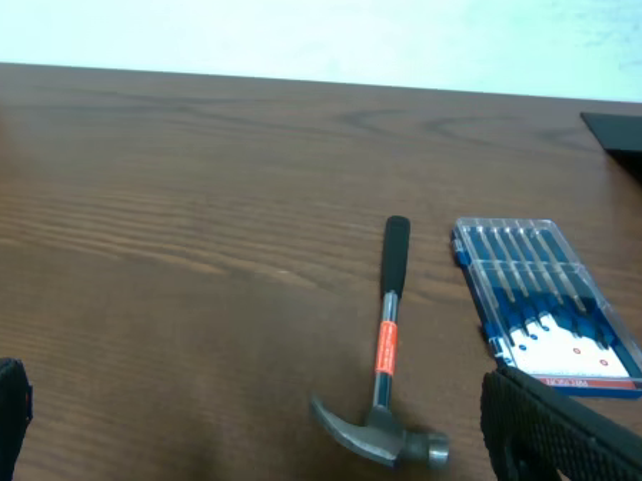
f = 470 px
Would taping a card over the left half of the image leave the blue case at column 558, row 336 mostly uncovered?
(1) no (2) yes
(2) yes
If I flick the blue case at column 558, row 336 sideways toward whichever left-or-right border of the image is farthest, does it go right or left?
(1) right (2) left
(2) left
